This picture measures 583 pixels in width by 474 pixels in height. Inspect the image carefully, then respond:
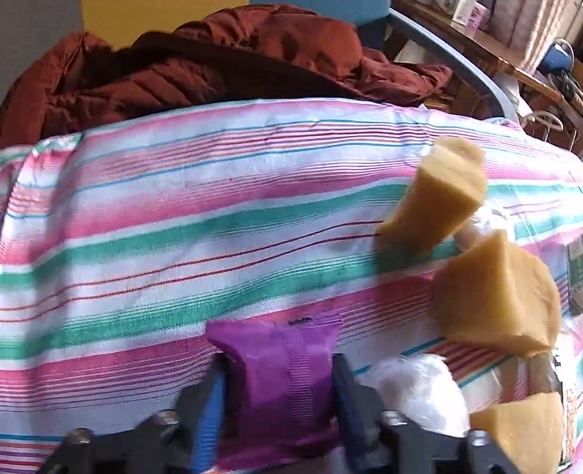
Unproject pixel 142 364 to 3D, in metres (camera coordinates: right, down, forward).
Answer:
(-0.068, 0.056, 0.115)

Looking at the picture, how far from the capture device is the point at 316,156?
8.02 inches

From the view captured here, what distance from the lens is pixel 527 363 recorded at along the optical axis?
14.3cm

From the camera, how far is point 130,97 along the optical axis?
25.8 cm

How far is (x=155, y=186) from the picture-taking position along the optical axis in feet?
0.567

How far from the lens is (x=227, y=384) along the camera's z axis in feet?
0.321

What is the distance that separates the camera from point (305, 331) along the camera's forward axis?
11.2 centimetres

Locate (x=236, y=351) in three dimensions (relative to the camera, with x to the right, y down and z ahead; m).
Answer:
(-0.020, 0.041, 0.100)

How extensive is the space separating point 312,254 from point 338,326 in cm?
4.8

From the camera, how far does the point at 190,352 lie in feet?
0.398

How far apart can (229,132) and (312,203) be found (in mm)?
86

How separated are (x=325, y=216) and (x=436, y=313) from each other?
0.086 m

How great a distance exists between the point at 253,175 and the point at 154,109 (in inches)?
7.31

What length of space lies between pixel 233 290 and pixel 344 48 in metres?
0.342

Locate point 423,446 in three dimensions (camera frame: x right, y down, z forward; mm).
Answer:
(35, 52, 58)

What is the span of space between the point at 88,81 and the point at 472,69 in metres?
0.671

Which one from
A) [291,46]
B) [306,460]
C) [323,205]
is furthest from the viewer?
[291,46]

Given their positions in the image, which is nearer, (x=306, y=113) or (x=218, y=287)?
(x=218, y=287)

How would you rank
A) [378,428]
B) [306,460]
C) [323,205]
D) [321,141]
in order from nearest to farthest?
[378,428]
[306,460]
[323,205]
[321,141]

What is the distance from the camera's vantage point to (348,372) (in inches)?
3.91

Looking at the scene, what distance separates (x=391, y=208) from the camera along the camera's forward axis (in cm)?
18.6

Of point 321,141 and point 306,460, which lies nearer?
point 306,460

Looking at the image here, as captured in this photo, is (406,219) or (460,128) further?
(460,128)
